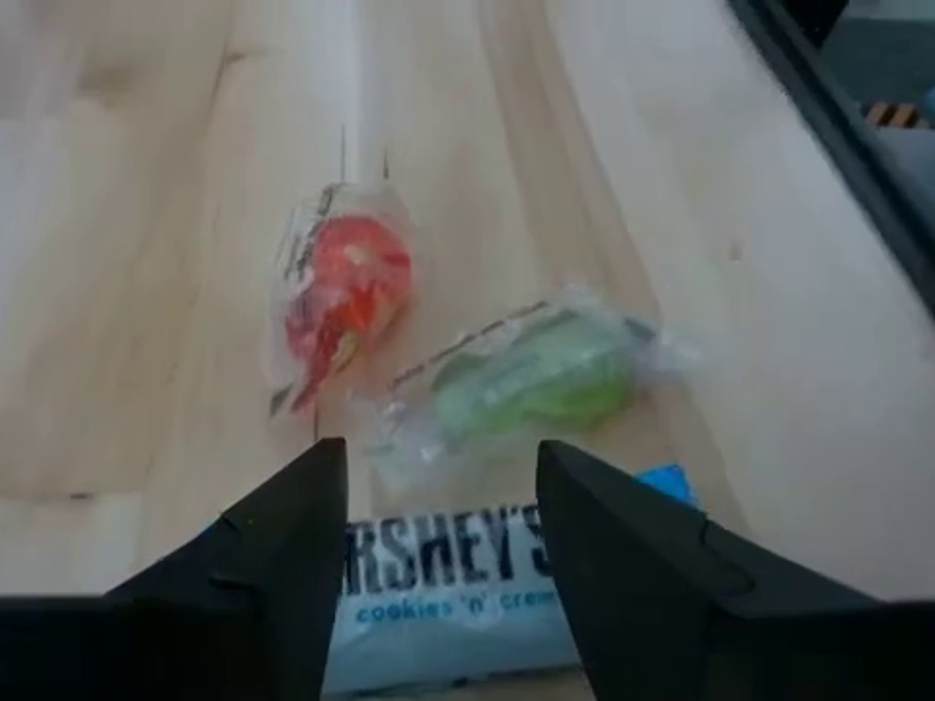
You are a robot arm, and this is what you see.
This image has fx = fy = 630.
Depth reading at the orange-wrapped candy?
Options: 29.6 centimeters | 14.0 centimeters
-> 14.0 centimeters
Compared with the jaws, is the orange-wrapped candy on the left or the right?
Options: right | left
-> left
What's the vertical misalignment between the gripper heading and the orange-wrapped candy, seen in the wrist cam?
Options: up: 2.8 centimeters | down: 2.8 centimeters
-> up: 2.8 centimeters
